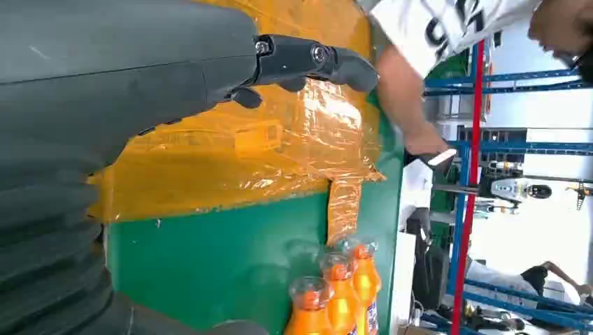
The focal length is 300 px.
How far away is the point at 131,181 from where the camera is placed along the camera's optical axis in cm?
22.6

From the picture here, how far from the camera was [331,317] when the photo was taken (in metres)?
0.460

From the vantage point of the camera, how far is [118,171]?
21.6cm

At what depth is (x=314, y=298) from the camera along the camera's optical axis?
0.415 m

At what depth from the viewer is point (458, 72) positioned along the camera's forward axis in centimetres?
245.4

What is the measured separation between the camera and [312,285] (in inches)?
16.89

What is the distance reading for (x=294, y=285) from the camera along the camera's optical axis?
1.438ft

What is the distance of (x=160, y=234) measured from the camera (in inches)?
9.97

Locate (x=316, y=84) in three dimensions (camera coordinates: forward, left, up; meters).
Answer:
(0.444, -0.022, 0.126)

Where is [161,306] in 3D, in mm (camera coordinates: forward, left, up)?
(259, 122, -119)
